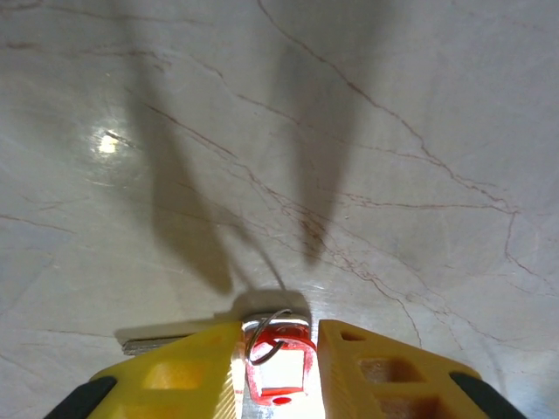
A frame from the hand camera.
the counter seen at x=367, y=130 camera depth - 2.5in
the spot at pixel x=408, y=224-the spot at pixel x=331, y=56 closer to camera - The spot at pixel x=331, y=56
true distance the spot at pixel x=297, y=122 to the counter seen at x=367, y=130 - 0.5in
extra depth of the spot at pixel x=196, y=325 over the spot at pixel x=446, y=67 - 1.5in
